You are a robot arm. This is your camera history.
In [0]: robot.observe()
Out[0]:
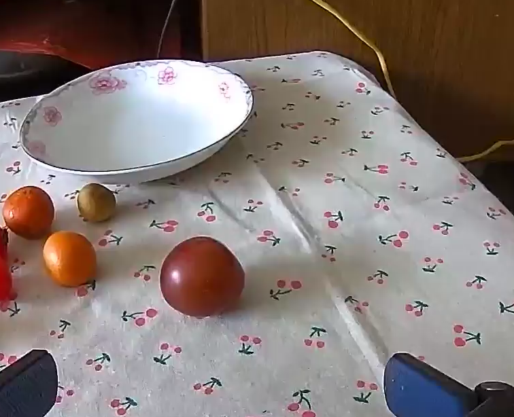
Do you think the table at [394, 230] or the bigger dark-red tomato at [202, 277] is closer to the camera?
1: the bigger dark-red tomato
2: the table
1: the bigger dark-red tomato
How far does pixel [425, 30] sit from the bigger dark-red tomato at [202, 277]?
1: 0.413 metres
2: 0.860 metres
1: 0.413 metres
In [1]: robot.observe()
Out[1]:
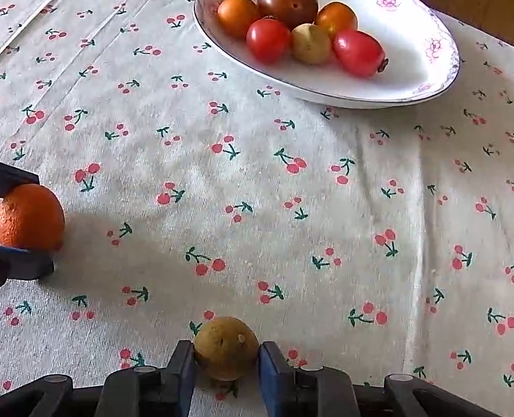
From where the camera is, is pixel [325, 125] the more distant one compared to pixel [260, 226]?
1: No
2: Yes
2: Yes
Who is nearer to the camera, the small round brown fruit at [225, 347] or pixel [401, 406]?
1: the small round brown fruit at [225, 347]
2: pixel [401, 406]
2: pixel [401, 406]
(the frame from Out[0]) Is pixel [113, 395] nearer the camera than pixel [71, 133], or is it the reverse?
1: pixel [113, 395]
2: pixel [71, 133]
1: pixel [113, 395]
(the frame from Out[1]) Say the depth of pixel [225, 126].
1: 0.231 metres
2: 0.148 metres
1: 0.231 metres
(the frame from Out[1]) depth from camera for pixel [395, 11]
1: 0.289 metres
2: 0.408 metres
1: 0.289 metres
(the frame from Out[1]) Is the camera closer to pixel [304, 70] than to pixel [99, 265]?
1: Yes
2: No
2: No
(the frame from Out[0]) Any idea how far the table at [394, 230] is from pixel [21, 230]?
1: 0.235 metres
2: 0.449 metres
1: 0.235 metres
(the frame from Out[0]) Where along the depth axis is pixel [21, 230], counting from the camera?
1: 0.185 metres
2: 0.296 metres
2: 0.296 metres
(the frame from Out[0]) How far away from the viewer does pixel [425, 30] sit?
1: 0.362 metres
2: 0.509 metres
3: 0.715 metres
2: 0.509 metres
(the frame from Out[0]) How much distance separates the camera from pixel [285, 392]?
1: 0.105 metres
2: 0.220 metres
2: 0.220 metres
